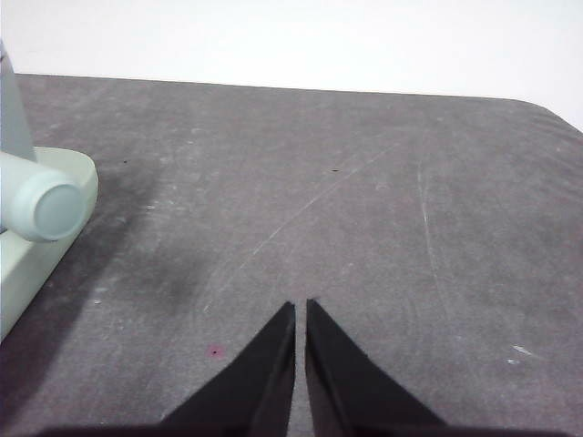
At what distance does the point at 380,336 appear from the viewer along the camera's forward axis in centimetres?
26.6

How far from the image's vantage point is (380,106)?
25.54 inches

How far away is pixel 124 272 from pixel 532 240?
13.44 inches

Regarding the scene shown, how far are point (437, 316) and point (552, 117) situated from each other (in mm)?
536

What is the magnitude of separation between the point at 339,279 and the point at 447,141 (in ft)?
1.071

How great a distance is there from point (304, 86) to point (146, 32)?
0.262 metres

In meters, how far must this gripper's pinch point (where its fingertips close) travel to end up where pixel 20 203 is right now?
0.122

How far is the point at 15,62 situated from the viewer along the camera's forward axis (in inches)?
26.13

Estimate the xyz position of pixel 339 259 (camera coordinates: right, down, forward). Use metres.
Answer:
(0.032, 0.034, 0.327)

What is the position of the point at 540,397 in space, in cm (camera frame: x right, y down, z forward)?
(13.9, 10.4, 23.7)

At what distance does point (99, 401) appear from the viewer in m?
0.218

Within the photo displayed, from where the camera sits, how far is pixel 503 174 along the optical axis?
18.71 inches

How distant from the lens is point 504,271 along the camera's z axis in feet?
1.078

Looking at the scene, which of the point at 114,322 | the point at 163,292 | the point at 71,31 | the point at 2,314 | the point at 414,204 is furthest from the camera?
the point at 71,31

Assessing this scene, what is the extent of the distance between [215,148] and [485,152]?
1.102 feet

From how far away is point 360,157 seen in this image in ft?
1.600

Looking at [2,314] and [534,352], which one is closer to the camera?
[2,314]

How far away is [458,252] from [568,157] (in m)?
0.300

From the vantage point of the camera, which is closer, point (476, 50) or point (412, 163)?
point (412, 163)

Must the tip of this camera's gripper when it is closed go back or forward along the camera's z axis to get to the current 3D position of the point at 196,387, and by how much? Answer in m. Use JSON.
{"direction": "forward", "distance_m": 0.105}

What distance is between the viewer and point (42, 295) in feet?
0.904

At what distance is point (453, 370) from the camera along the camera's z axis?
24.8 centimetres

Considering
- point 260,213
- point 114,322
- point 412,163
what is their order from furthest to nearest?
point 412,163 > point 260,213 > point 114,322

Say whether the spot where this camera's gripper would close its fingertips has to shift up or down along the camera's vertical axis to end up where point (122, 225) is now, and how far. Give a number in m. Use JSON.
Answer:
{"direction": "up", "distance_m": 0.023}

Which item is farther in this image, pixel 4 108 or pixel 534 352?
pixel 534 352

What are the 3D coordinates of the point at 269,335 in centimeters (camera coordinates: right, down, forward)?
(-0.7, 2.8, 9.8)

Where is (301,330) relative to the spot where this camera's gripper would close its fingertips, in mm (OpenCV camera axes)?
(1, 44, 143)
